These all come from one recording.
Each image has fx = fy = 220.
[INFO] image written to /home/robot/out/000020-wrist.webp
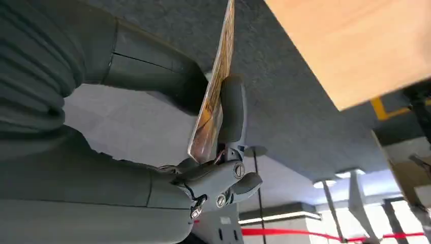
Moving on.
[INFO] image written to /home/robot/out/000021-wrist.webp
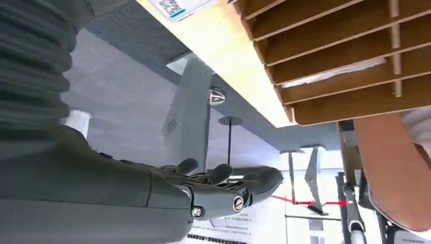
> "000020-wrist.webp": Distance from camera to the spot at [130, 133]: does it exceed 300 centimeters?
No.
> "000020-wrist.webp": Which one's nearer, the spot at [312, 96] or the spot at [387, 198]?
Going with the spot at [312, 96].
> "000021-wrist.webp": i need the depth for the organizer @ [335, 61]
19 centimeters from the camera.
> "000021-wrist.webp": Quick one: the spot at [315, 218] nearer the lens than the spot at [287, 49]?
No.
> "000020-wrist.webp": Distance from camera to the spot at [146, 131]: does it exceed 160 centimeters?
Yes.
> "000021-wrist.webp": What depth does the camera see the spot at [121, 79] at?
The spot at [121, 79] sits about 195 centimeters away.
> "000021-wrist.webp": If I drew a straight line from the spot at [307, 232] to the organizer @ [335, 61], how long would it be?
It's about 579 centimeters.
